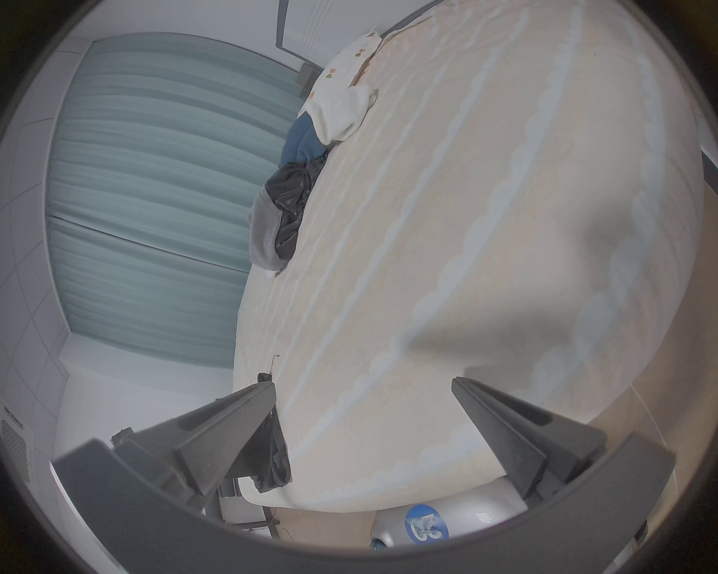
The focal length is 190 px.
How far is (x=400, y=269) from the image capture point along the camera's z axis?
0.499 feet

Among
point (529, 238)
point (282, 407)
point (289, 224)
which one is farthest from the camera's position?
point (289, 224)

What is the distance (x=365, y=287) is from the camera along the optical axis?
0.606 ft

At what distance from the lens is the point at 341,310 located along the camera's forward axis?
208mm

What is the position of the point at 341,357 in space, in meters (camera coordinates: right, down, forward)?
(-0.018, 0.071, 0.189)

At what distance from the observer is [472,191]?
111mm

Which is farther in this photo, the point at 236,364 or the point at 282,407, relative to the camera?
the point at 236,364

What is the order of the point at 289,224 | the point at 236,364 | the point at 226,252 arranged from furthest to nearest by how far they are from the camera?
the point at 226,252, the point at 236,364, the point at 289,224

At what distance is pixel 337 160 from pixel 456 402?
1.374ft

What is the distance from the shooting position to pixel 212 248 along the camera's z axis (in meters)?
1.428

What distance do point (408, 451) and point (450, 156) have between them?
221 millimetres

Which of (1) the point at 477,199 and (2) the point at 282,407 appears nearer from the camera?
(1) the point at 477,199

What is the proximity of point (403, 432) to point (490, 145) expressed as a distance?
0.680 ft

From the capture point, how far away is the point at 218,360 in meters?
2.155

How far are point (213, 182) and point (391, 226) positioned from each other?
1674 millimetres

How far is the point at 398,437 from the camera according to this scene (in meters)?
0.113

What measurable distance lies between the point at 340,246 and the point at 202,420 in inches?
8.79

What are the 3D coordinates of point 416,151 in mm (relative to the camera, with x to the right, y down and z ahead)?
(58, -136, 166)

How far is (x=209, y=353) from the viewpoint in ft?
6.667

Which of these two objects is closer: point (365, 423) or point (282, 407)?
point (365, 423)

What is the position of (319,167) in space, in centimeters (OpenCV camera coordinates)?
(-9.6, -29.4, 42.5)

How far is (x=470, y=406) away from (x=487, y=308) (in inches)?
2.01

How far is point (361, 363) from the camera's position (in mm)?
163
